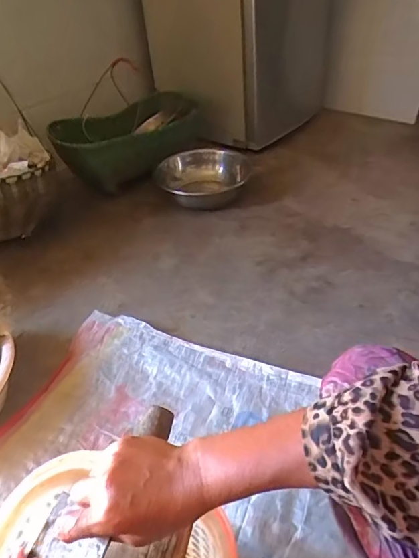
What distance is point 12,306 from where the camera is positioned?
1.17 m

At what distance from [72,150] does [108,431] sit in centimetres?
95.5

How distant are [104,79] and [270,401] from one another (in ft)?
4.62

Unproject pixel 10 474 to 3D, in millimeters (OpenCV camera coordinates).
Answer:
(-358, 352, 775)

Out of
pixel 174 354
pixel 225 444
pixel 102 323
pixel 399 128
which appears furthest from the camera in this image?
pixel 399 128

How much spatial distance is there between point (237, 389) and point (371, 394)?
583 mm

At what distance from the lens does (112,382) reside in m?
0.92

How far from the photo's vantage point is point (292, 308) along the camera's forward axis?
109.0 centimetres

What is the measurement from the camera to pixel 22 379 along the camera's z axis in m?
0.94

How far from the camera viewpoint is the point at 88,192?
5.238 feet

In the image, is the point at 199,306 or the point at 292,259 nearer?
the point at 199,306

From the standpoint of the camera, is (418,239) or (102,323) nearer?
(102,323)

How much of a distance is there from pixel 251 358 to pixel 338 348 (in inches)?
8.34

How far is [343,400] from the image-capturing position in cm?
35.2

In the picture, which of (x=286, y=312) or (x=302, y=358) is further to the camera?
(x=286, y=312)

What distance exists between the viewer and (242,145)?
1.88m

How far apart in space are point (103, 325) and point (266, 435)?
0.75 meters

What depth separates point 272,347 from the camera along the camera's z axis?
0.99 metres

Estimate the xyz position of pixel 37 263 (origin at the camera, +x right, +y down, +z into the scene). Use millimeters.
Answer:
(-558, -49, 1401)

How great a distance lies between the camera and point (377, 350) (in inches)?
17.18

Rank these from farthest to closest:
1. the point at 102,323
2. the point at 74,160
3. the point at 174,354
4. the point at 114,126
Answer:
1. the point at 114,126
2. the point at 74,160
3. the point at 102,323
4. the point at 174,354

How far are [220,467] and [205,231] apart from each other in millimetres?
1125

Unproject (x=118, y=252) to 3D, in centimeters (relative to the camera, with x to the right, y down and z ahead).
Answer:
(-29.6, -8.6, 139.7)
